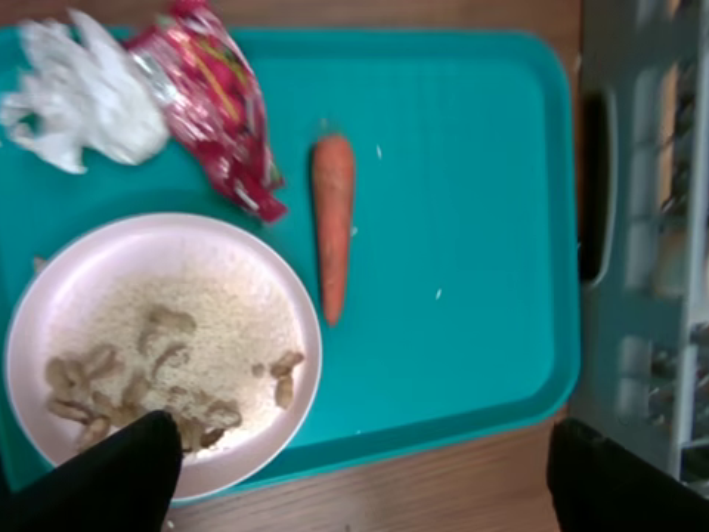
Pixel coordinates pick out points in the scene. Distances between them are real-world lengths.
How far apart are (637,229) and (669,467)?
6.71 inches

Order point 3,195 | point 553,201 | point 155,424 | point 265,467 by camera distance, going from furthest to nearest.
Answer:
point 553,201, point 265,467, point 3,195, point 155,424

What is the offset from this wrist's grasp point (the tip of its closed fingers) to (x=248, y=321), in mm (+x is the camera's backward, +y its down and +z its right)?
(-233, 4, -73)

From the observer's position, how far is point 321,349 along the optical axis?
0.327 m

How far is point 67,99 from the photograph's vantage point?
250 millimetres

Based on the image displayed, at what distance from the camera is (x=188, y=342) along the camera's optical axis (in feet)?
1.017

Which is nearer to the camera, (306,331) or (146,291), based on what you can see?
(146,291)

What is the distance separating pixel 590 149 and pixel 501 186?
84 millimetres

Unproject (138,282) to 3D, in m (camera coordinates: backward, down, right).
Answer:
(-0.307, 0.011, -0.137)

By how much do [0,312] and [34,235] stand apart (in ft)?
0.163

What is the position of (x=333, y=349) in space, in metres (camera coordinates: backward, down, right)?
(-0.350, 0.061, -0.015)

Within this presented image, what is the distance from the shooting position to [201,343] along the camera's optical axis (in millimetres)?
314

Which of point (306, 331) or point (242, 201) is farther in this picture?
point (306, 331)

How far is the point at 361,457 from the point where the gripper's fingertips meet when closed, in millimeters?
276

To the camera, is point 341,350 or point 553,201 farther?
point 553,201

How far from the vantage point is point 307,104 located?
0.331 metres

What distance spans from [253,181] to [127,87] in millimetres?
83

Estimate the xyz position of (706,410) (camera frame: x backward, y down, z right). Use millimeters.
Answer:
(-409, 127, 310)

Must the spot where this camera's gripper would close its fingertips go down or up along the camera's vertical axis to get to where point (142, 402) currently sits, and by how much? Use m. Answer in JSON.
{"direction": "down", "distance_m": 0.054}

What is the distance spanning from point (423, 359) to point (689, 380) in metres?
0.183

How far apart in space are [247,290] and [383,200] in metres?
0.116

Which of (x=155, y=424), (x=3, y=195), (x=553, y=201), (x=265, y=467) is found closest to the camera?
(x=155, y=424)

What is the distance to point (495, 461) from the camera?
39.5cm

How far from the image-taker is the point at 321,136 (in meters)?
0.335

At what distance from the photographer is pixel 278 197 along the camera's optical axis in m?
0.330

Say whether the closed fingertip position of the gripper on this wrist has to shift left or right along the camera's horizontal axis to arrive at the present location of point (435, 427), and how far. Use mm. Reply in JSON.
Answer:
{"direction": "right", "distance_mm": 62}

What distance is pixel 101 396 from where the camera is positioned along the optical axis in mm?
305
